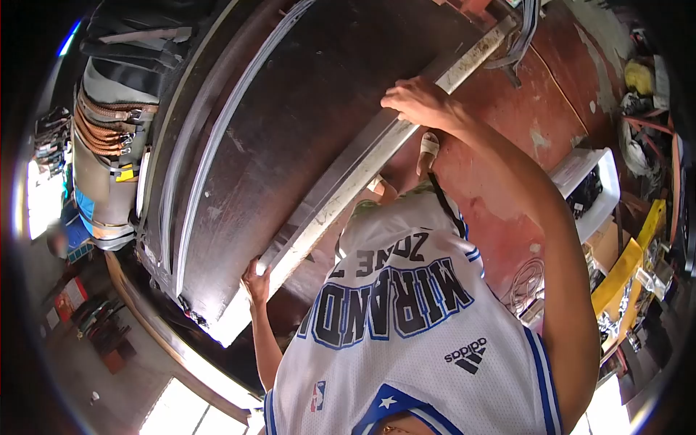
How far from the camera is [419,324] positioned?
0.787ft

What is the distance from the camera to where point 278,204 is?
555 mm

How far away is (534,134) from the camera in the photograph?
3.493 feet

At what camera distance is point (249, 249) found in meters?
0.61

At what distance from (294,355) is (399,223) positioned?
31.7 cm

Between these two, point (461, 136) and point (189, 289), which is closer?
point (461, 136)

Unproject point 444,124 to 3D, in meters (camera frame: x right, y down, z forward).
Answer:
(0.124, -0.137, 0.289)

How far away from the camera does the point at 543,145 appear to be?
1066mm

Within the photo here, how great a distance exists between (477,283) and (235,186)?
61.2 centimetres

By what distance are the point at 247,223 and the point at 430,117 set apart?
1.774 ft

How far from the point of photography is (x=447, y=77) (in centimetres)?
38.7

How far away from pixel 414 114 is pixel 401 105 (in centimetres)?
2.5

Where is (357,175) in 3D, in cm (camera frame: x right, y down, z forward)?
(-0.6, -9.7, 49.3)

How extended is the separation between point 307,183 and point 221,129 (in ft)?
0.94

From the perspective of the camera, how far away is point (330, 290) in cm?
32.3

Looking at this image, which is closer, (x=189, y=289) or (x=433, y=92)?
(x=433, y=92)

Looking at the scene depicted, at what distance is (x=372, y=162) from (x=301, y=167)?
17.1 centimetres

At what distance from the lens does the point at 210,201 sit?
574 millimetres

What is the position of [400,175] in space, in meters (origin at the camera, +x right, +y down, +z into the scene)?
(0.246, -0.262, 1.326)

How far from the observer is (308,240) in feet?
1.90
